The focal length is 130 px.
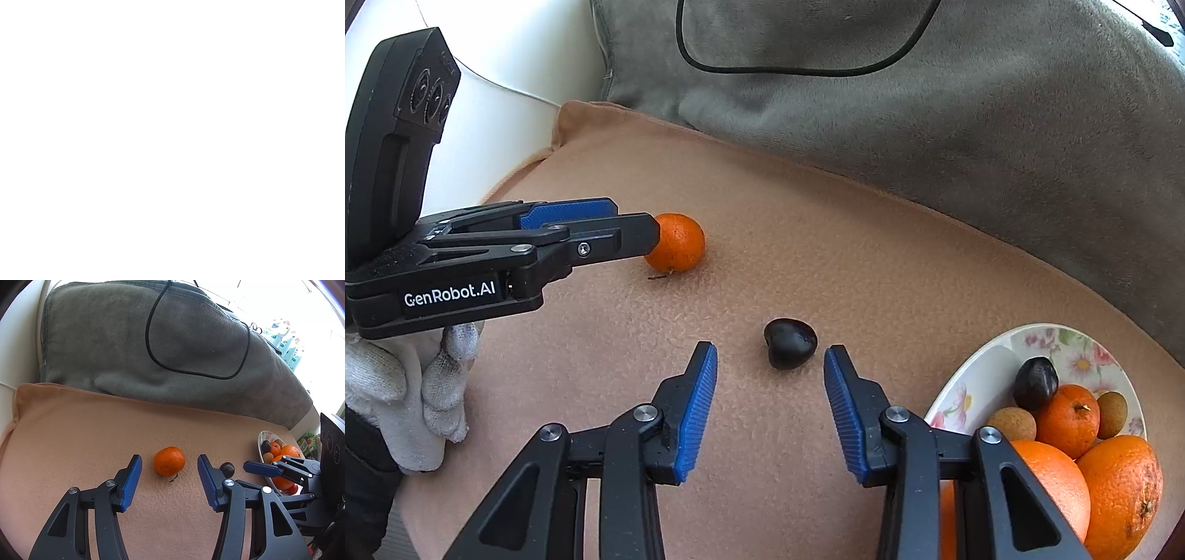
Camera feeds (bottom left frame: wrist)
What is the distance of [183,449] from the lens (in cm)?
18.8

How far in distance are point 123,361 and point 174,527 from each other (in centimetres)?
22.6

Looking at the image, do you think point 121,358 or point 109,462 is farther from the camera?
point 121,358

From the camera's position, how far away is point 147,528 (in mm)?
101

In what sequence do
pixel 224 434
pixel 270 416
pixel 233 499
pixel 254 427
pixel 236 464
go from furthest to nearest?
pixel 270 416 > pixel 254 427 > pixel 224 434 > pixel 236 464 > pixel 233 499

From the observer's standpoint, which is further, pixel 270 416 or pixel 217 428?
pixel 270 416

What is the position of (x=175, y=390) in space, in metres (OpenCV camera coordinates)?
(0.009, -0.052, 0.203)

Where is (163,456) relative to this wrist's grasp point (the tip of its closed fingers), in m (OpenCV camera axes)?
(-0.006, 0.001, 0.009)

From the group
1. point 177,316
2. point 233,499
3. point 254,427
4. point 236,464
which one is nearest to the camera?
point 233,499

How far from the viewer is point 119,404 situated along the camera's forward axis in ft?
0.670

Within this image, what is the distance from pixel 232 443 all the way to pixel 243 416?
10.1 cm

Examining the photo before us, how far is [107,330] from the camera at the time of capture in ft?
0.442

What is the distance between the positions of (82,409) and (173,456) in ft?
0.501

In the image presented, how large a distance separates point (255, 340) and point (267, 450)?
213 millimetres

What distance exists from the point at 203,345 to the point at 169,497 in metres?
0.202

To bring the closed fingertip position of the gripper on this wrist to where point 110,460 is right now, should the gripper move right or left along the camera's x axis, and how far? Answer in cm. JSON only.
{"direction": "left", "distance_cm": 7.1}

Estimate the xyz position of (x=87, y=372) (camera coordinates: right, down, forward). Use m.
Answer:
(-0.137, -0.084, 0.177)

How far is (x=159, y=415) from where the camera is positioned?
217 millimetres

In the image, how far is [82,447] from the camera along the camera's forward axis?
0.449 feet

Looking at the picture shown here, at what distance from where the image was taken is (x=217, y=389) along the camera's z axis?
0.204 meters

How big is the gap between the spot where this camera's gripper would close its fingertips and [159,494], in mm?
47

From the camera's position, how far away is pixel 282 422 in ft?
1.188

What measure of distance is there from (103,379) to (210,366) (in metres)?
0.173

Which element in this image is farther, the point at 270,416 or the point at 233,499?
the point at 270,416

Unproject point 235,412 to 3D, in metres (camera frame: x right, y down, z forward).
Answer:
(0.143, -0.023, 0.267)

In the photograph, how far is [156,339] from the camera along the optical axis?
0.483 ft

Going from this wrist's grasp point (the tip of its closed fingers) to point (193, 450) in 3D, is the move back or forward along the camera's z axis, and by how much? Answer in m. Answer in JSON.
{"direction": "forward", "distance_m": 0.062}
